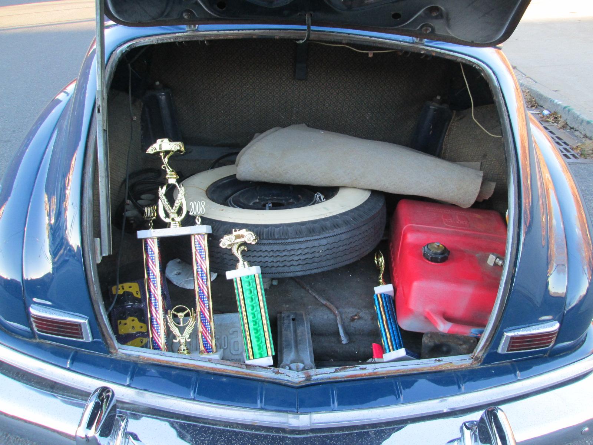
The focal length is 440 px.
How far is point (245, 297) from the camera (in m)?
1.23
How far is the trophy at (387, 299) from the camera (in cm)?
138.9
